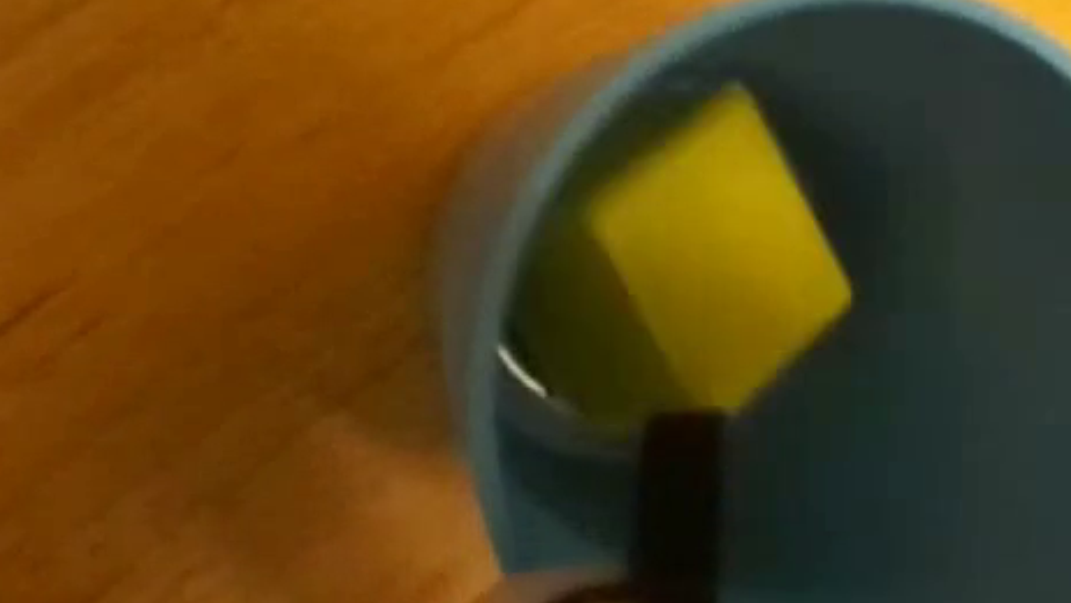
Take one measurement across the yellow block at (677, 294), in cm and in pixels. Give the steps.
Actual span: about 3.3 cm
Opposite edges: (598, 180), (751, 400)
Span in pixels = sqrt((751 - 598)^2 + (400 - 180)^2) = 268 px
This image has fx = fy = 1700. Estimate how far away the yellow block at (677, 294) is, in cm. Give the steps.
Distance = focal length * actual span / span in pixels = 1700 * 3.3 / 268 = 20.9 cm
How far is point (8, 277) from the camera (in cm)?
19.8
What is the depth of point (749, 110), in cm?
19.9
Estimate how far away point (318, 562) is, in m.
0.218
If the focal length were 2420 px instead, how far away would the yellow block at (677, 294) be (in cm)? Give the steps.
Distance = focal length * actual span / span in pixels = 2420 * 3.3 / 268 = 29.8 cm
